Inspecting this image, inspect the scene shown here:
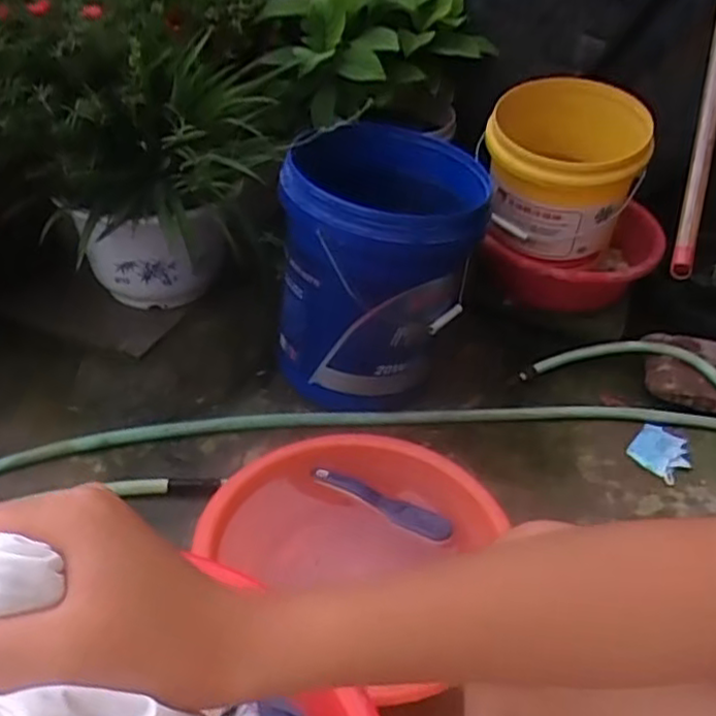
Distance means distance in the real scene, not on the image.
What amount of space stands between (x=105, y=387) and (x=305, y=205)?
1.437 feet

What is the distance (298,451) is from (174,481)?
20.1 cm

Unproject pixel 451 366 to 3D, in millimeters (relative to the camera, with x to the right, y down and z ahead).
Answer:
(148, 14, 1118)

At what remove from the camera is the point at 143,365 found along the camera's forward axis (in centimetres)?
110.8

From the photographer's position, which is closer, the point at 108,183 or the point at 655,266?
the point at 108,183

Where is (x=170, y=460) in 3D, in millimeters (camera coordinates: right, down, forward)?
(-276, 151, 1036)

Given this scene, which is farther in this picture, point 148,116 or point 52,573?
point 148,116

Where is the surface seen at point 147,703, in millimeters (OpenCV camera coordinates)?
(-63, 103, 209)

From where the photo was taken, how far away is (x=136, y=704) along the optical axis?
0.682 feet

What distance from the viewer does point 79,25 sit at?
102.3 centimetres

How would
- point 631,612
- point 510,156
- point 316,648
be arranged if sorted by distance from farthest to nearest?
point 510,156, point 631,612, point 316,648

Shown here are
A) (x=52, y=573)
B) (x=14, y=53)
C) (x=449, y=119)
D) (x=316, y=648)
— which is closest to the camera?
(x=52, y=573)

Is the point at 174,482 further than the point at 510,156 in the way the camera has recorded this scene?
No

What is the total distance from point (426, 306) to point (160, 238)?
1.444 ft

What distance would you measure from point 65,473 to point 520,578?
861mm

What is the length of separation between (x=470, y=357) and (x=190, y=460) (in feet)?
1.535

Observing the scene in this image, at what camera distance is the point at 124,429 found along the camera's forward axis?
1044 millimetres

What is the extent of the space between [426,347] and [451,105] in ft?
1.808

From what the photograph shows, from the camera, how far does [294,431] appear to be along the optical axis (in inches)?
42.95

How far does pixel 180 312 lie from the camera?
1.236m

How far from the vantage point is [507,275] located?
1.229 meters

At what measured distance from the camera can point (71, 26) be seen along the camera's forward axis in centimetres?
104.8

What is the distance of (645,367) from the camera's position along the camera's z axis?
1.200m
